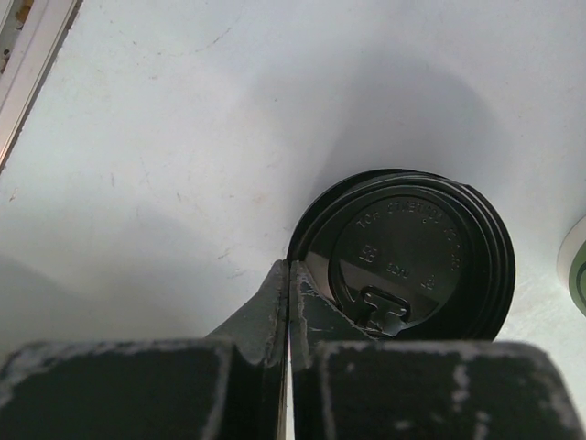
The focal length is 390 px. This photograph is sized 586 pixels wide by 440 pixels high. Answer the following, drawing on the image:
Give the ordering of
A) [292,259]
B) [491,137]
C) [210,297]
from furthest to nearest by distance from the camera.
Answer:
[210,297] > [491,137] > [292,259]

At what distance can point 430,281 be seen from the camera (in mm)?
167

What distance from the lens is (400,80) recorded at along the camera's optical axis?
0.543 ft

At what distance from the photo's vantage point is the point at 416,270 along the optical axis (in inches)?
6.55

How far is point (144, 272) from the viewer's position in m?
0.205

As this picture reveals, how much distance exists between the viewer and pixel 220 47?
0.162 m

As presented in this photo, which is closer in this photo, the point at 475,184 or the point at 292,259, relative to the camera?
the point at 292,259

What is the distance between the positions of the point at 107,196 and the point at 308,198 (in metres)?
0.096

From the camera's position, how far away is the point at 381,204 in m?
0.157

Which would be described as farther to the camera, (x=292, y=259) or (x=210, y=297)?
(x=210, y=297)

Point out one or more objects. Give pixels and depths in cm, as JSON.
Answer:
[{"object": "top lid", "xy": [417, 257], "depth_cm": 16.5}]

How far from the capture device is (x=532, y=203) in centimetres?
18.7

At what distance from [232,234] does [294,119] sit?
64mm

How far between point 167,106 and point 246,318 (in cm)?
11.8

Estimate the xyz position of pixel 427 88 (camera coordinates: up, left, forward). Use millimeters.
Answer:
(56, -57, 167)

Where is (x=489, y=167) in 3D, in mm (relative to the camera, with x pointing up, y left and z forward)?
(24, -90, 180)

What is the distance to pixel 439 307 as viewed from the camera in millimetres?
169

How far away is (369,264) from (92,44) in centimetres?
14.7
